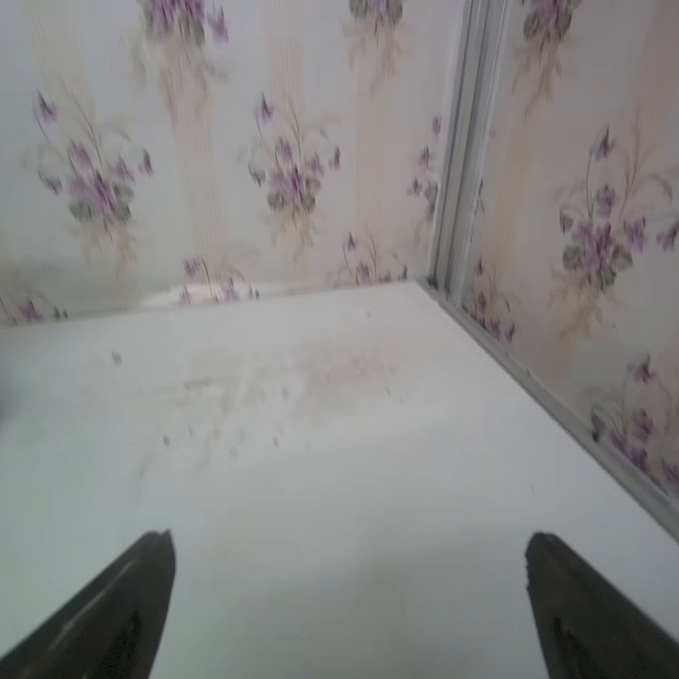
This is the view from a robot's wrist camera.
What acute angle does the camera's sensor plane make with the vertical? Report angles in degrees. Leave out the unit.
32
